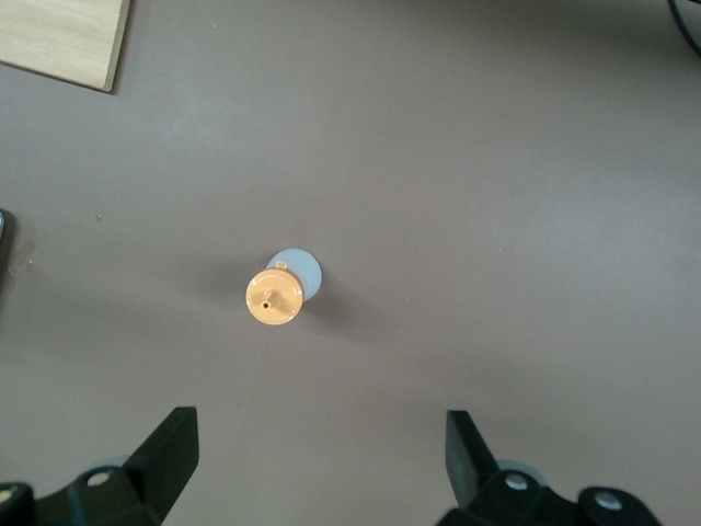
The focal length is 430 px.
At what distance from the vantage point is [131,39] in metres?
0.524

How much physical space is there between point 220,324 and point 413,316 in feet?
0.837

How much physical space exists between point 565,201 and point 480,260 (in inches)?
5.18

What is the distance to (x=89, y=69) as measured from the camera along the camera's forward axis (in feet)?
1.686

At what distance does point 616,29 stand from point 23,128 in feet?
2.477

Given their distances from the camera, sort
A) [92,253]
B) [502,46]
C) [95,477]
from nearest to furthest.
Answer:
[95,477]
[502,46]
[92,253]

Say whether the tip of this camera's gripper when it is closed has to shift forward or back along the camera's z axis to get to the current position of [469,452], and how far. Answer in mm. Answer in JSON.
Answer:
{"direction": "back", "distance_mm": 45}

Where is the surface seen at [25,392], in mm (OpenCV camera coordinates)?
(-449, 176, 576)

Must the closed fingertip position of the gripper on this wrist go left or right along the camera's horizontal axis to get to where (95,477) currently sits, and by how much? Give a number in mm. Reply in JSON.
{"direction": "left", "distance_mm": 54}

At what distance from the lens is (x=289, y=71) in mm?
526

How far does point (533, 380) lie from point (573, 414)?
0.074 meters

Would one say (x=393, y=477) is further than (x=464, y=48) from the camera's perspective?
Yes

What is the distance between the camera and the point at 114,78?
53.0 cm

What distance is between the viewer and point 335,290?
0.554 metres

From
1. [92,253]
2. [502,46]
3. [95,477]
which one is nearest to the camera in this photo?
[95,477]

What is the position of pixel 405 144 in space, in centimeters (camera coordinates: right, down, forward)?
(6.6, -15.2, 53.3)

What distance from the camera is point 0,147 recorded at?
1.773ft

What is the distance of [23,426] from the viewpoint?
581 mm

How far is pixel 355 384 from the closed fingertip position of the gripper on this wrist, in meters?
0.417

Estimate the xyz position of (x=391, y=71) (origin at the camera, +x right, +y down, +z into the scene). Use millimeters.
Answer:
(48, -240, 524)

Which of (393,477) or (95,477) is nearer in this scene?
(95,477)

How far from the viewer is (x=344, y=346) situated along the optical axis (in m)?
0.563

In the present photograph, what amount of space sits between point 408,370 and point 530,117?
36.0cm

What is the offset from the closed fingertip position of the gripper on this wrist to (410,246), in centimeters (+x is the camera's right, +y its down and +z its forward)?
(8.4, -8.4, 38.3)

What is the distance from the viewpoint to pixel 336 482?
0.584 metres

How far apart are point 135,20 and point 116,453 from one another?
0.572m

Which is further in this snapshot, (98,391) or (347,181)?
(98,391)
